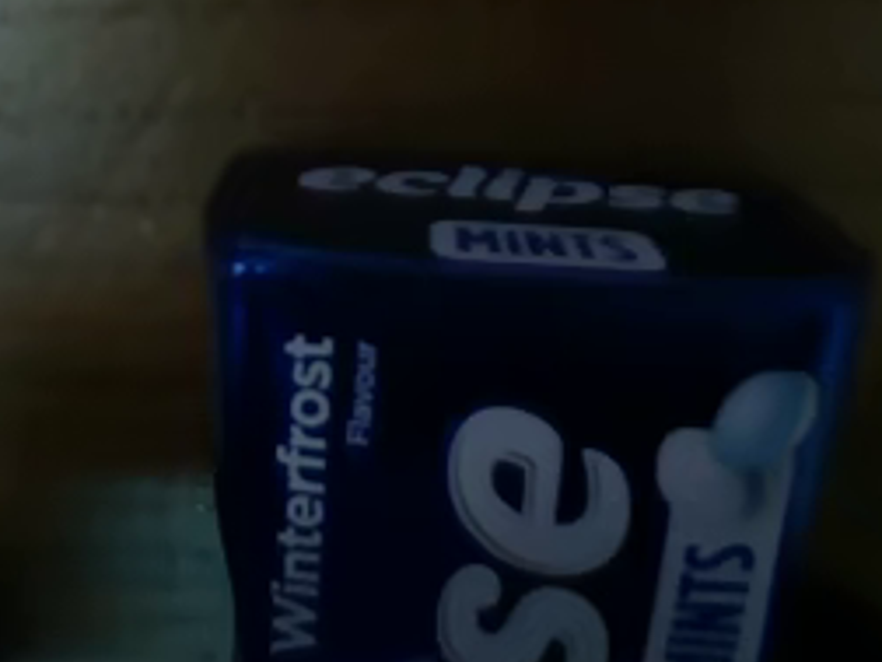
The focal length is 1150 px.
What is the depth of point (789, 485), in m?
0.067
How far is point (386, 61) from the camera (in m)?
0.086
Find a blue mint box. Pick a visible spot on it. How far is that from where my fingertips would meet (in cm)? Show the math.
Where the fingertips would meet: pixel (385, 574), depth ≈ 9.9 cm
Blue mint box: pixel (533, 495), depth ≈ 6.7 cm
Forward = object depth - fingertip depth = 6.7 - 9.9 = -3.2 cm
Right of the fingertips ≈ 0.9 cm
Down from the fingertips ≈ -1.4 cm
Distance = √(forward² + right² + down²) = √((-3.2)² + 0.9² + (-1.4)²) = 3.6 cm
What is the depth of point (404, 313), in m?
0.065
